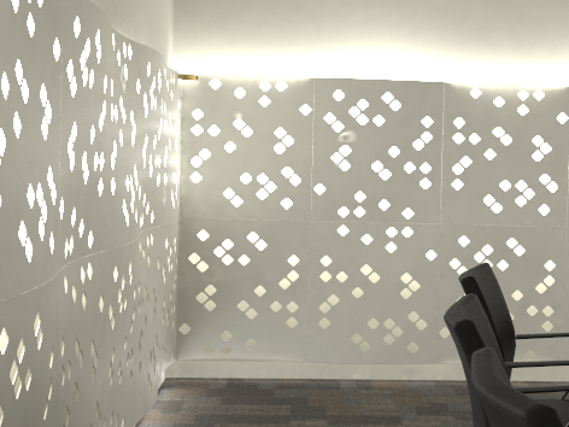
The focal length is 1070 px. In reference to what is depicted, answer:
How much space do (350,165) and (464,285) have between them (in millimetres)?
2445

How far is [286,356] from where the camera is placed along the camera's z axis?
4945 mm

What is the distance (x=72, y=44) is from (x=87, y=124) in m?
0.28

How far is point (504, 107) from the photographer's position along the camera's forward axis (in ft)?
16.0

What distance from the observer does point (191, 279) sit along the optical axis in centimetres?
492

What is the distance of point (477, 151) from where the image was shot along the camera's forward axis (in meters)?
4.87

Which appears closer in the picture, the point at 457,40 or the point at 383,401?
the point at 383,401

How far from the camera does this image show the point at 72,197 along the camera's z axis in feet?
8.90

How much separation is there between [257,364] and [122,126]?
2.02 meters

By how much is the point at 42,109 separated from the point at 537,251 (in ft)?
10.0

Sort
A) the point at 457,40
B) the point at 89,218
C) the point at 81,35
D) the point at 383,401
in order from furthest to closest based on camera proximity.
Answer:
1. the point at 457,40
2. the point at 383,401
3. the point at 89,218
4. the point at 81,35

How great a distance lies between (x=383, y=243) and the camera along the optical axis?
4915 millimetres

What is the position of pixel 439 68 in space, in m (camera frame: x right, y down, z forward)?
(0.73, -0.69, 4.99)

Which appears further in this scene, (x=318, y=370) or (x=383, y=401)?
(x=318, y=370)

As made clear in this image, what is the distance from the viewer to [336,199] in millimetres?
4904

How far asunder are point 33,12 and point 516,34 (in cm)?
316

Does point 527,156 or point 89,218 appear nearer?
point 89,218

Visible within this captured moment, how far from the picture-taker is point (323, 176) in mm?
4892

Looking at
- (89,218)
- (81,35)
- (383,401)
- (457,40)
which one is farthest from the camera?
(457,40)

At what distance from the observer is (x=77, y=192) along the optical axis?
2.77 meters

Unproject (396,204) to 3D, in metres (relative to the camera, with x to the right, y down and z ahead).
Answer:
(0.51, -0.04, 4.91)

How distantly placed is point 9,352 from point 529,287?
10.7ft

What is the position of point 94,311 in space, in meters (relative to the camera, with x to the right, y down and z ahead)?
(-0.52, 0.27, 3.02)
